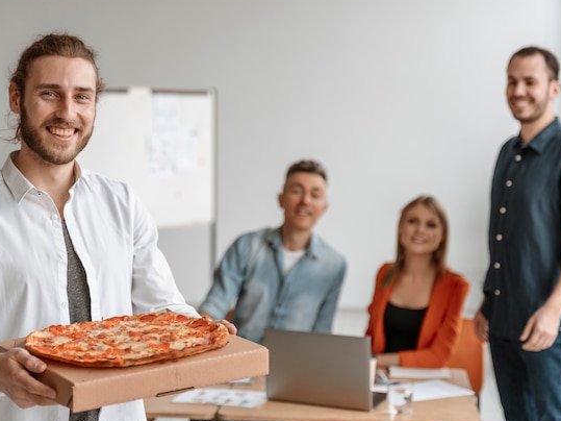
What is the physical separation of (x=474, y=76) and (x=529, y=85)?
3.84 metres

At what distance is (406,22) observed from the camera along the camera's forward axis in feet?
22.8

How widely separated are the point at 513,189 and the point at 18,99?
6.72 ft

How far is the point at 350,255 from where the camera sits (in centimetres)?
721

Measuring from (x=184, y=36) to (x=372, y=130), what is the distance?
1.71 m

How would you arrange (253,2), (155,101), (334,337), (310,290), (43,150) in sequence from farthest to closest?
(253,2) → (155,101) → (310,290) → (334,337) → (43,150)

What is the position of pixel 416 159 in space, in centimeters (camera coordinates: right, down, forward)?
(111, -41, 706)

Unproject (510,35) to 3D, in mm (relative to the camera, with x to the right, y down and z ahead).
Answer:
(1826, -1384, 6929)

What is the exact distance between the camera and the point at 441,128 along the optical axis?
7.02 meters

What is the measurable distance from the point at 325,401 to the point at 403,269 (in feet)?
3.30

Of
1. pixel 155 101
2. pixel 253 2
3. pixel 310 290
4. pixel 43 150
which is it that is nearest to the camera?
pixel 43 150

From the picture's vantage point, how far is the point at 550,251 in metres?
3.21

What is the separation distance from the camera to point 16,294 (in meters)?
1.75

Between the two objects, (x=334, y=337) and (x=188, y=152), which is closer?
(x=334, y=337)

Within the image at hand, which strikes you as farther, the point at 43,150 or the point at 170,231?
the point at 170,231

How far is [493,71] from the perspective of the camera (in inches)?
273

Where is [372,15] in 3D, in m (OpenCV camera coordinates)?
(0.73, -1.56, 6.98)

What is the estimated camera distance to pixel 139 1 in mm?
7042

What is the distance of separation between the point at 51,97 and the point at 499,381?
88.4 inches

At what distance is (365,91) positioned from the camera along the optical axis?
278 inches

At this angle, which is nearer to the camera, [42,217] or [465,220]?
[42,217]

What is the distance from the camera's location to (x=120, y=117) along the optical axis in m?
5.79

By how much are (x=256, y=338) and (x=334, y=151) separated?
12.0 ft
